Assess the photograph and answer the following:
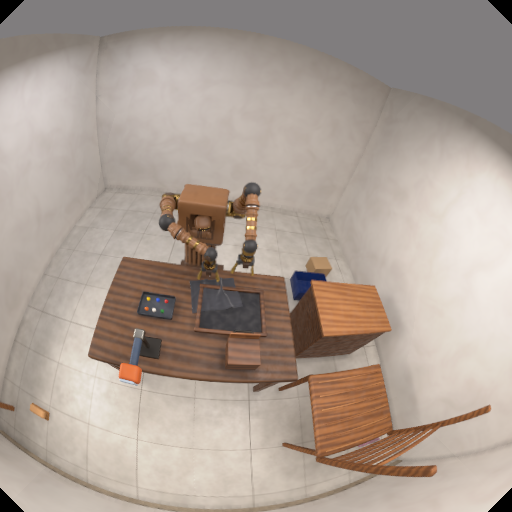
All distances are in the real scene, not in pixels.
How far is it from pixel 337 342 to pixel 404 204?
5.512 ft

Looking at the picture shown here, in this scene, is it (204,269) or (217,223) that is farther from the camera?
(217,223)

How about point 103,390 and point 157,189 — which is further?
point 157,189

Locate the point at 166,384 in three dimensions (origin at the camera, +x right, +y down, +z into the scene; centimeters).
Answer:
(-73.3, 105.3, 137.0)

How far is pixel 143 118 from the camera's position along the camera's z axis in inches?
85.51

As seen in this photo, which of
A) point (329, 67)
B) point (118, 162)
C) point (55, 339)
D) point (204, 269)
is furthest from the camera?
point (118, 162)

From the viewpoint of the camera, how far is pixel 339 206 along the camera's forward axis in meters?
3.303

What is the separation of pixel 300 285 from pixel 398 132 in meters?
2.370

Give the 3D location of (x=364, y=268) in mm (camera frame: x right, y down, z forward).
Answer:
(1454, 167, 2527)

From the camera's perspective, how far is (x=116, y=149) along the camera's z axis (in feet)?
7.974

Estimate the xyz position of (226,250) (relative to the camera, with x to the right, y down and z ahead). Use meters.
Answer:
(-0.363, -0.068, 2.544)

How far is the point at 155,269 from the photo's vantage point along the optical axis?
120.0cm

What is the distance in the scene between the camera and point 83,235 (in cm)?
211.4

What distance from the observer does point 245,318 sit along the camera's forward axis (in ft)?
3.679

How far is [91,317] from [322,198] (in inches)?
143.99

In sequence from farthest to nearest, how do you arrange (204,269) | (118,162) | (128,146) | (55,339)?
(118,162) → (128,146) → (55,339) → (204,269)

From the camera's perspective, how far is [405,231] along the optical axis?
1.865 meters

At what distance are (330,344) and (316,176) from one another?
2.521 m

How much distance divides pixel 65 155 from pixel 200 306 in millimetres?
2645

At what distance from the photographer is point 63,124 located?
1347 millimetres

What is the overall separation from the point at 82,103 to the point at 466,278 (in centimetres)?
459.2

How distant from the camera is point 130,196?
9.363ft

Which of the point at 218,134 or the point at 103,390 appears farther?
the point at 218,134
